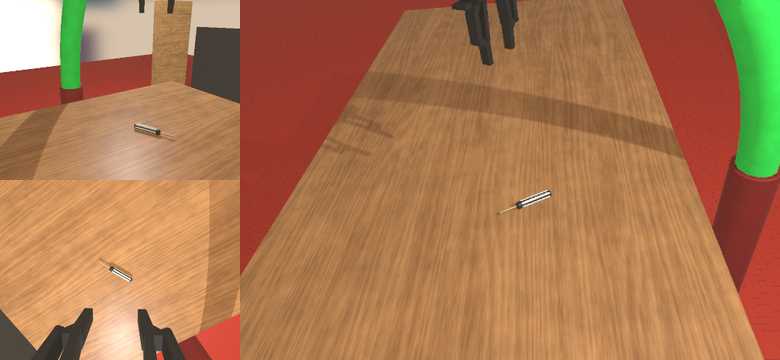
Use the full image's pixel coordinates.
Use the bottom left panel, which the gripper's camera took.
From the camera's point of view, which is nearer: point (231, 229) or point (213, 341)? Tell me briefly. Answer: Closer: point (231, 229)
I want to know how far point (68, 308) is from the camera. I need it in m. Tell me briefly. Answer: About 0.482 meters.
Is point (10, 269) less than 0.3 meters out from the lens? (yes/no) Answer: no
